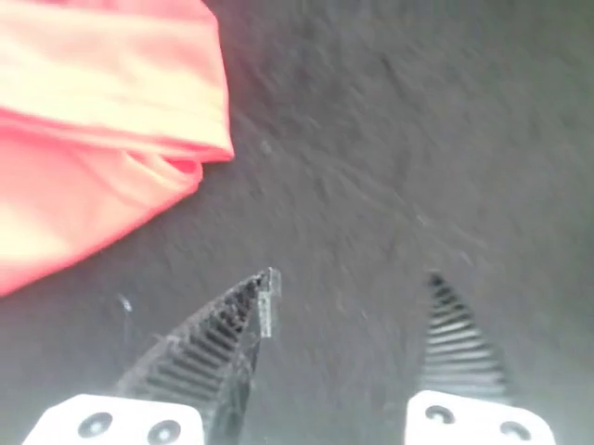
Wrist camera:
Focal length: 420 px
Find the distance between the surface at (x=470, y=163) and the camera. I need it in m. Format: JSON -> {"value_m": 0.189}
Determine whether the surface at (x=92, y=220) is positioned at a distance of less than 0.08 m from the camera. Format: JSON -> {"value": false}
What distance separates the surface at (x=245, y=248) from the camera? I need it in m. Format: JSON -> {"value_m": 0.191}
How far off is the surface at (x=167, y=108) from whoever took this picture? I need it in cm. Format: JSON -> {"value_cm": 17.4}
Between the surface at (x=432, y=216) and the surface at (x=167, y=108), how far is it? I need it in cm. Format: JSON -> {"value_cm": 12.5}
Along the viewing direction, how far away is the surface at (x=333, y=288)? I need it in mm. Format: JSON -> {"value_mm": 195}
